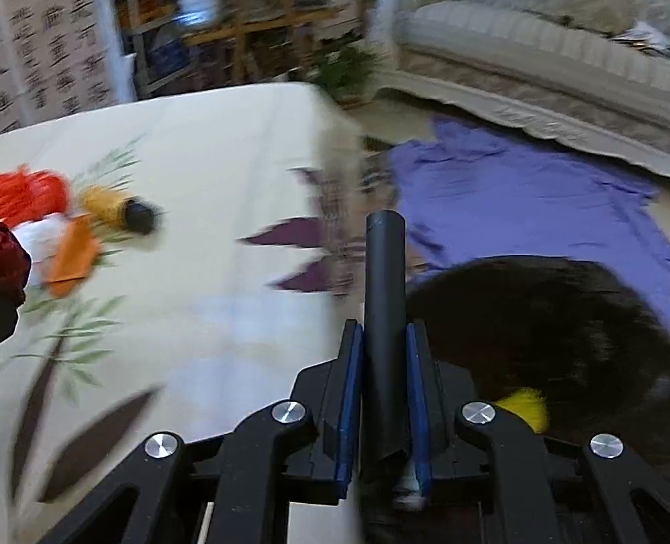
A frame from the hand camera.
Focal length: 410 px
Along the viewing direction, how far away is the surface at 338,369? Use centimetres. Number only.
10.0

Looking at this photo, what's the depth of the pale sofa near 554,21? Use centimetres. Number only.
128.4

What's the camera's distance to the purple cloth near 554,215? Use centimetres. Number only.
117.1

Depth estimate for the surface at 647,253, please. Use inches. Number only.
40.4

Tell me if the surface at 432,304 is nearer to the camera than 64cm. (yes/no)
yes

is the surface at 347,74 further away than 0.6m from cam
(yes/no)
yes

